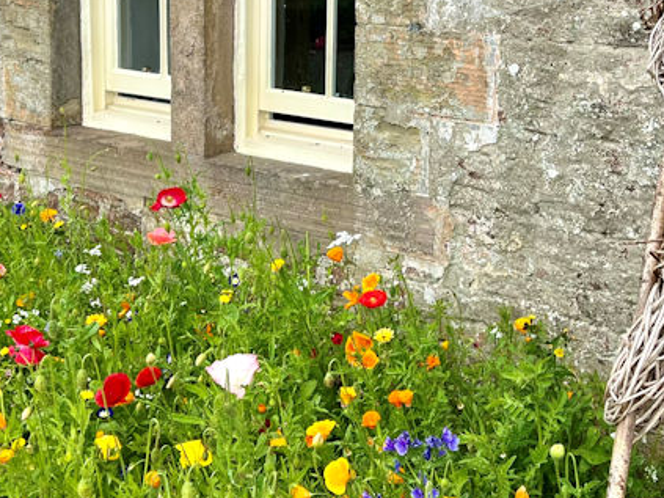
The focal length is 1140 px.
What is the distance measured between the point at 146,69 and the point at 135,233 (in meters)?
0.78

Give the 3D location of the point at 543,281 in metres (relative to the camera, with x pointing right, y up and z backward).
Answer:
(0.67, -0.10, -3.62)

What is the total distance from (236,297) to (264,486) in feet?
4.38

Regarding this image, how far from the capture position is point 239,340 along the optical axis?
3034 mm

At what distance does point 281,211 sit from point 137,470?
1503 millimetres

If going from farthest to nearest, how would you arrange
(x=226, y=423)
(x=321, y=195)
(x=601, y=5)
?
(x=321, y=195)
(x=601, y=5)
(x=226, y=423)

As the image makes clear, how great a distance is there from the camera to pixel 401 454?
2447 millimetres

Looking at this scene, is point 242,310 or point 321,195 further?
point 321,195

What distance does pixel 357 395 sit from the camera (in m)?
2.90

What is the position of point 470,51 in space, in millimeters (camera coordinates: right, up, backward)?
(442, 633, -3597)

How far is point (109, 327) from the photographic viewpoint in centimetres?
355

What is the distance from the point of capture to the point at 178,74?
4.41 m

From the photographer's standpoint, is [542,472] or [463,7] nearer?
[542,472]

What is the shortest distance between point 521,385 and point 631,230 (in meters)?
0.75

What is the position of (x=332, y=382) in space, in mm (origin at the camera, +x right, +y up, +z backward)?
(1, -347, -3040)

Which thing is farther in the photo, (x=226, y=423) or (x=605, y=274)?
(x=605, y=274)

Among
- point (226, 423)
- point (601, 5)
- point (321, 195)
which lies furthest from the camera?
point (321, 195)

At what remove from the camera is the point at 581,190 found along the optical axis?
3.48m

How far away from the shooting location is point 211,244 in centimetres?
389

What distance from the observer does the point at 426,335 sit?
10.4ft

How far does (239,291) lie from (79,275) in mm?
741

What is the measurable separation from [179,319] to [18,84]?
1859 millimetres

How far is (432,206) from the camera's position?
3.81m
